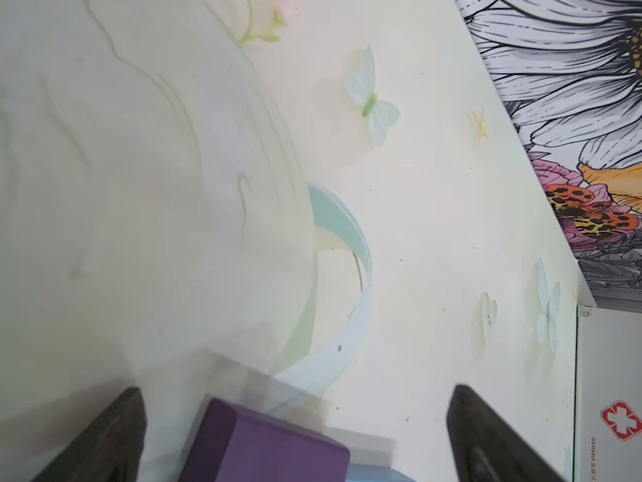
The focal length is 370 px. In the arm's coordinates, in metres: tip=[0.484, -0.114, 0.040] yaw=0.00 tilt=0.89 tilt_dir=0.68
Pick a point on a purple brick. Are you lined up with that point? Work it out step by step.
Purple brick: pixel (260, 468)
Spot straight below the gripper: (232, 372)
Gap right in the picture ≈ 0.000 m
Gap up in the picture ≈ -0.022 m
Picture right, in the arm's axes = (cos(yaw), sin(yaw)) = (cos(0.00), sin(0.00)) = (1.000, 0.000)
Picture up, in the arm's axes = (-sin(yaw), cos(yaw)) = (0.000, 1.000)
Move = gap right * picture right + gap up * picture up = 0.000 * (1.000, 0.000) + (-0.022) * (0.000, 1.000) = (0.000, -0.022) m
New position = tip + move = (0.484, -0.114) + (0.000, -0.022) = (0.484, -0.136) m
Length of the move = sqrt(0.000^2 + (-0.022)^2) = 0.022 m
Lined up (within 0.02 m)? 0.022 >= 0.02, so no
